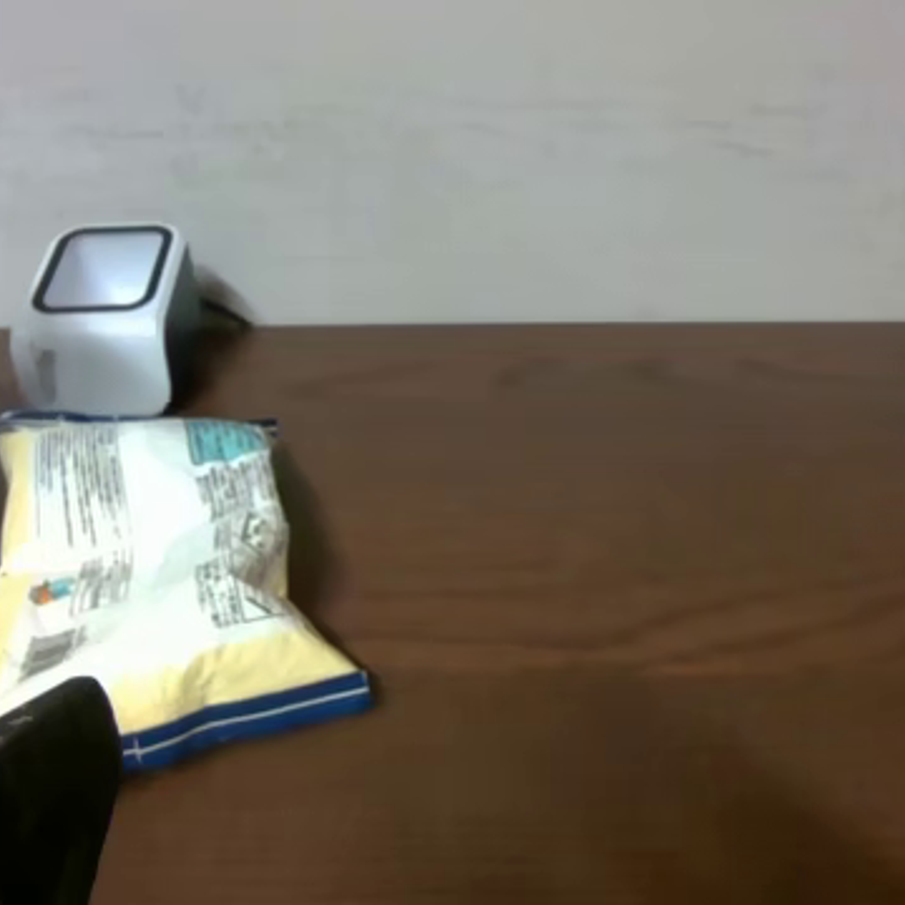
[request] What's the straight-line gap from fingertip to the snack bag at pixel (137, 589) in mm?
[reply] About 254 mm
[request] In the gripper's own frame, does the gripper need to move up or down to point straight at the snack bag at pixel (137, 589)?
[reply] Down
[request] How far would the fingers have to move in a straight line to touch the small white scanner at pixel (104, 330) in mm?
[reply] About 446 mm
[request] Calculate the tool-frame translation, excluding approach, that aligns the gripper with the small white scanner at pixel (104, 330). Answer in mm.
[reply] 237 mm left, 59 mm down
